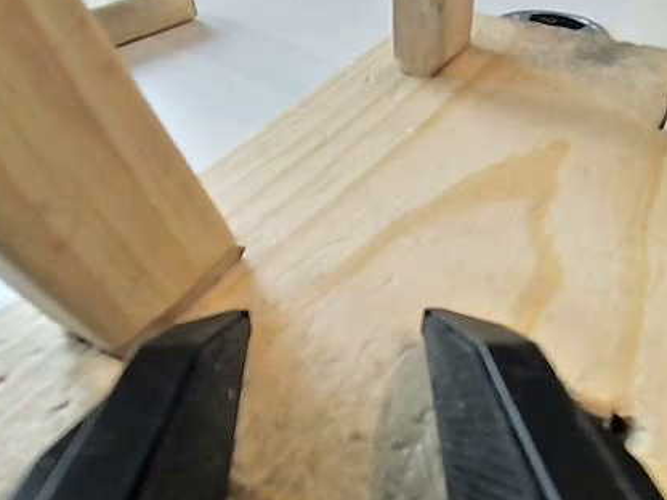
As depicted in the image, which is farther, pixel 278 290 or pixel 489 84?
pixel 489 84

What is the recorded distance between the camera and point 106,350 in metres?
0.108

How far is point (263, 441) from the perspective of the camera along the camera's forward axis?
0.089m

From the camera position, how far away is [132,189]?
0.104 metres

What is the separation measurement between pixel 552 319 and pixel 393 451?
4.8 cm

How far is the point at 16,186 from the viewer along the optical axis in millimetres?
86

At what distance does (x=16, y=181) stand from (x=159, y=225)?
30mm

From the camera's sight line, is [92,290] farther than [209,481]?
Yes

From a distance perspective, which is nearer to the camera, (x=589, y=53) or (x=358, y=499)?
(x=358, y=499)

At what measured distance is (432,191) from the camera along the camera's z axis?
0.477ft

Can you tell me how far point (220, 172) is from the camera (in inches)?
6.34

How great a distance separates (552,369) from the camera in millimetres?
68

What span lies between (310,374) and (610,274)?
77mm

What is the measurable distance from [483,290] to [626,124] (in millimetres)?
95

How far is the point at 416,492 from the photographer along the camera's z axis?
8.2 centimetres

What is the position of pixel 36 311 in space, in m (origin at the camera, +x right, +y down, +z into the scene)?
(-0.073, 0.015, 0.117)

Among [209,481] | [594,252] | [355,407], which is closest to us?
[209,481]

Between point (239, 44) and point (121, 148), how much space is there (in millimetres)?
179

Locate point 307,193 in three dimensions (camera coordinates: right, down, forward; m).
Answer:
(-0.008, -0.017, 0.148)

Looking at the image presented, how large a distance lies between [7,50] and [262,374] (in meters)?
0.072

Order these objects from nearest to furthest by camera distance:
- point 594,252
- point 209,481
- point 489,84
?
point 209,481
point 594,252
point 489,84

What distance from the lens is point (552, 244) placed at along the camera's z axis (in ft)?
0.418

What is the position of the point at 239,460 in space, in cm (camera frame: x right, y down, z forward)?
(-1.8, 4.0, 8.7)
